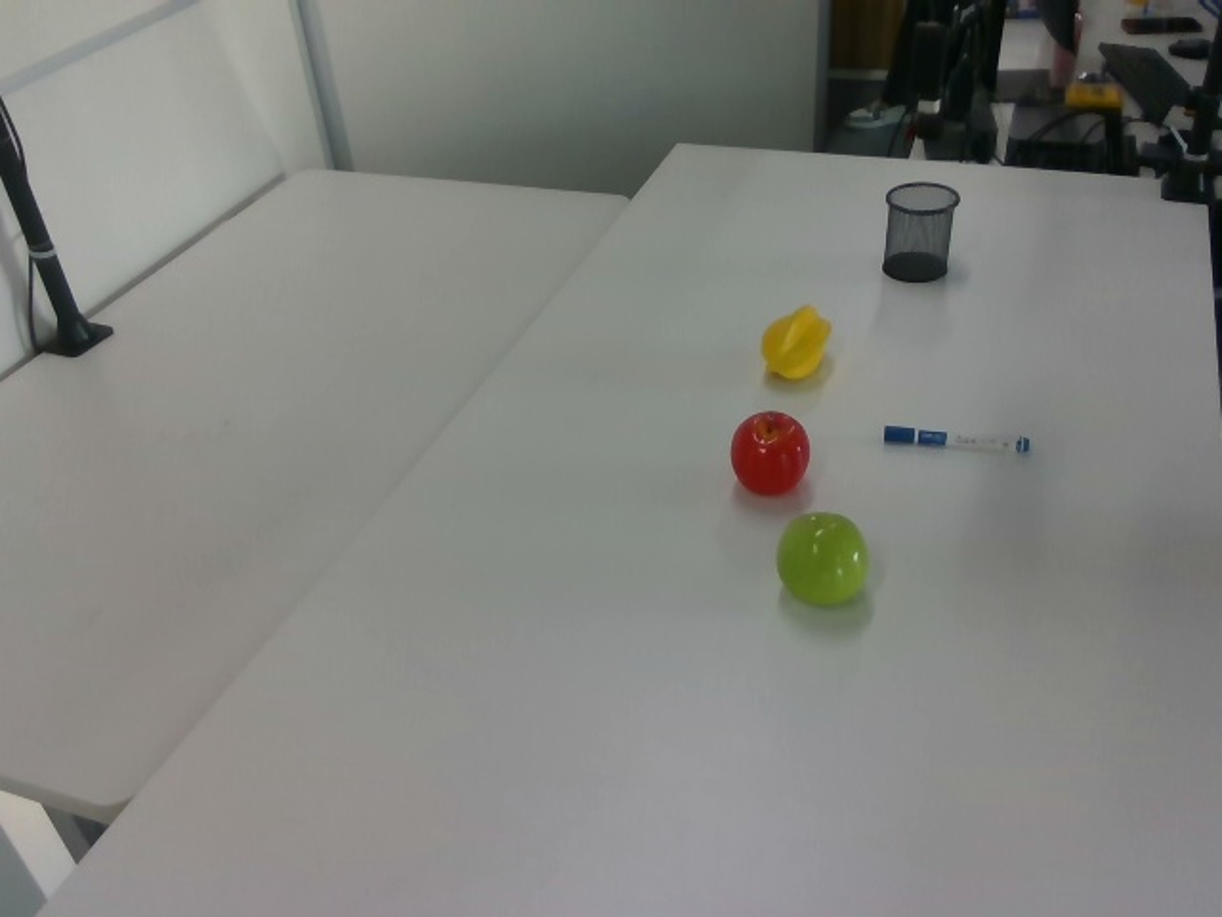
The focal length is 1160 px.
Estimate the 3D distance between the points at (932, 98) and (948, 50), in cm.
4.5
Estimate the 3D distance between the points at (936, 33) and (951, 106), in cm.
14.5
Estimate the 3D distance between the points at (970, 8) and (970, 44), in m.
0.033
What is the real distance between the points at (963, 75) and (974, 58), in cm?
2.0
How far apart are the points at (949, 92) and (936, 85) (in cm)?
12.4
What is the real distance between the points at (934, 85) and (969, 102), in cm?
12.6
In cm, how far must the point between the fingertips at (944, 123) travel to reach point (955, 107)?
4.3
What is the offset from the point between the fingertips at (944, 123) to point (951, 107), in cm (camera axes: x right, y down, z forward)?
1.7, -2.4, 3.2
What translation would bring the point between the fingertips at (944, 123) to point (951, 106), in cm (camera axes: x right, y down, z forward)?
1.6, -2.5, 3.1
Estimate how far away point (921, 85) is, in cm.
100.7
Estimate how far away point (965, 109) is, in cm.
111.1
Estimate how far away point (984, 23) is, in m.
1.082
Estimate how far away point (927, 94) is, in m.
1.009
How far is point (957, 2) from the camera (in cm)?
99.4
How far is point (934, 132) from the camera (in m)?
1.043
